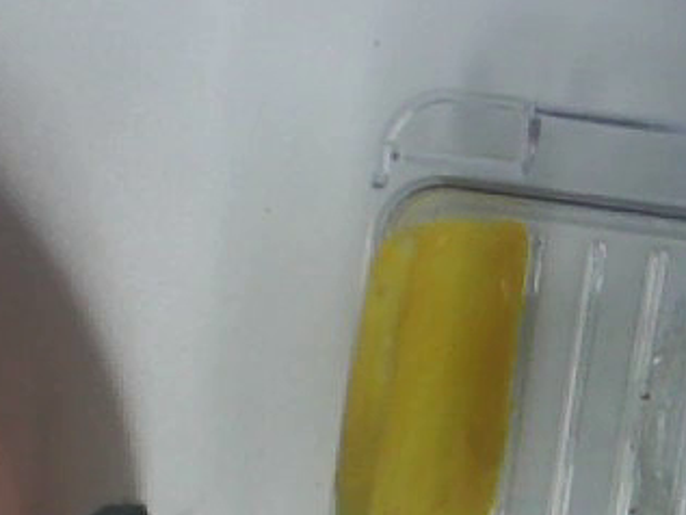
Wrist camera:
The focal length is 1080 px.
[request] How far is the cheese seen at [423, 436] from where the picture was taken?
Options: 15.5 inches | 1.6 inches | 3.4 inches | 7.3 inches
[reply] 7.3 inches
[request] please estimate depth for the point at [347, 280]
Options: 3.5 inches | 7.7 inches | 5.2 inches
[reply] 7.7 inches
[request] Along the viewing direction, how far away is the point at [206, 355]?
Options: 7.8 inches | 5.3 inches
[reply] 7.8 inches
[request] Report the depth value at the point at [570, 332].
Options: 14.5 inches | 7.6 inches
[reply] 7.6 inches
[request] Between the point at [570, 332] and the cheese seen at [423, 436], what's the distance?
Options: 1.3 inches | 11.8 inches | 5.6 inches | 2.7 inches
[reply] 1.3 inches
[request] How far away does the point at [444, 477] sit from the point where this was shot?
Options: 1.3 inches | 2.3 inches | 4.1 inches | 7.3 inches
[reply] 7.3 inches
